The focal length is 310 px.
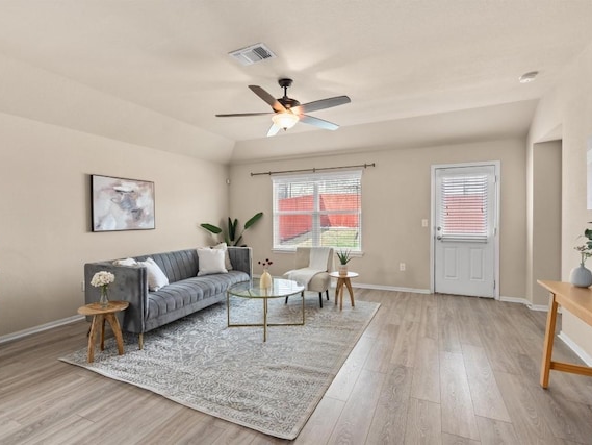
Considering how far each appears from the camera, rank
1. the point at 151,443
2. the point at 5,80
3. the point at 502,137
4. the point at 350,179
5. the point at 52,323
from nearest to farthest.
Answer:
the point at 151,443 < the point at 5,80 < the point at 52,323 < the point at 502,137 < the point at 350,179

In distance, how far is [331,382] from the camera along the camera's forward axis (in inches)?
92.9

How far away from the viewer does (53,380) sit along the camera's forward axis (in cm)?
236

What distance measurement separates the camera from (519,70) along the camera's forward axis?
3134 mm

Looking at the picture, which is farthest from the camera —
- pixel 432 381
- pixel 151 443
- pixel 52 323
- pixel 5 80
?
pixel 52 323

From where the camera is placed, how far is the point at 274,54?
268cm

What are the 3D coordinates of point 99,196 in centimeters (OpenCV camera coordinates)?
(-263, -35, 402)

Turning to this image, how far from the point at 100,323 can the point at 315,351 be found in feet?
6.64

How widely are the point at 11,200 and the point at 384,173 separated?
5.13m

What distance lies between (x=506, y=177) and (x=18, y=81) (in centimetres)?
620

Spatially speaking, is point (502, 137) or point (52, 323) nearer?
point (52, 323)

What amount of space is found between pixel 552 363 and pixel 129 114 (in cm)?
505

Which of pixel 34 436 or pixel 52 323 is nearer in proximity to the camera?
pixel 34 436

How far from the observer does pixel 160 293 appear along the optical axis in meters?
3.30

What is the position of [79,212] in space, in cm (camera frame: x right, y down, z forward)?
(-277, -13, 384)

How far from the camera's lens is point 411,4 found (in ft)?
6.88

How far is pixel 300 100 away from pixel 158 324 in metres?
3.03

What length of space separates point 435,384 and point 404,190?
11.5ft

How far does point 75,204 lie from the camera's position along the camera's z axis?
12.5 ft

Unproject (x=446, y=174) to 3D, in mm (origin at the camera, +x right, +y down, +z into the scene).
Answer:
(2434, -776, 5036)

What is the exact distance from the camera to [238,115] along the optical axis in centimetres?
317

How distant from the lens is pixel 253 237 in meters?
6.53
